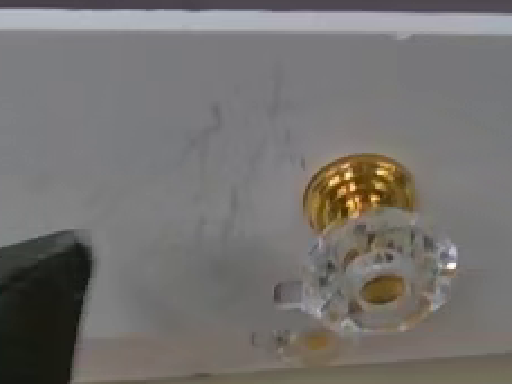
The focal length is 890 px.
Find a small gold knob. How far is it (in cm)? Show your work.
Pixel: (351, 187)
Edges: (304, 202), (413, 175)
Size in pixels = sqrt((413 - 304)**2 + (202 - 175)**2) = 112 px
True size ~ 1.4 cm
Distance = focal length * true size / size in pixels = 890 * 1.4 / 112 = 11.1 cm
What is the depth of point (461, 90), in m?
0.103
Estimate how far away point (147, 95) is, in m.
0.100
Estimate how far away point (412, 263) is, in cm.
10.5
